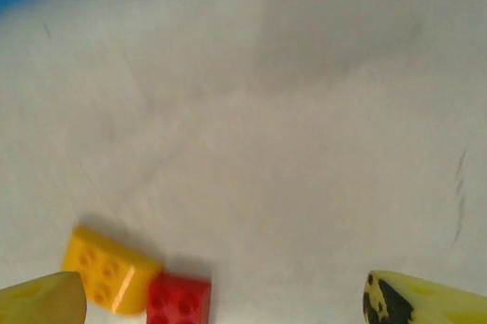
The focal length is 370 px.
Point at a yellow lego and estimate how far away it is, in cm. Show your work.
Pixel: (116, 272)
Edges: (65, 253), (146, 292)
Apparent size = sqrt((146 - 65)**2 + (292 - 253)**2) = 90 px
Real size ~ 5.5 cm
Distance from the camera = focal length * real size / apparent size = 370 * 5.5 / 90 = 22.6 cm
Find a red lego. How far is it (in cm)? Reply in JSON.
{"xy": [177, 300], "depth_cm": 20.4}
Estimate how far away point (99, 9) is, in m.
0.232
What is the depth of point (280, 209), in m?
0.205
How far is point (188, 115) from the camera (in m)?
0.218
